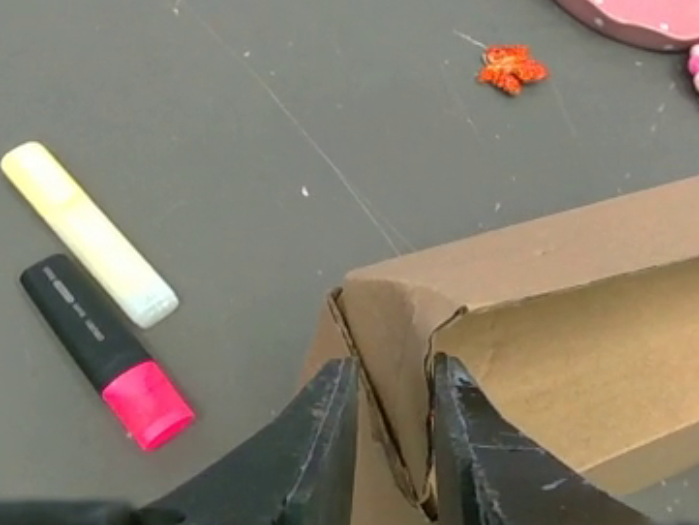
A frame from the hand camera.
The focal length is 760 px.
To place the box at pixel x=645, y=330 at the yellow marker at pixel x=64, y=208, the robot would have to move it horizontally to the left in the image.
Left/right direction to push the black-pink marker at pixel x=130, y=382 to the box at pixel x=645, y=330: right.
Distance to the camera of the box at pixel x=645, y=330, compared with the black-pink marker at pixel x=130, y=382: closer.
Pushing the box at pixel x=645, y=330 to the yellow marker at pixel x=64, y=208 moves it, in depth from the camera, farther
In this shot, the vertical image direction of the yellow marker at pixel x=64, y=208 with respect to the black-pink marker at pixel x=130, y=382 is up.
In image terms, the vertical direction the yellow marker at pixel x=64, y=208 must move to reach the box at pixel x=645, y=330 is down.
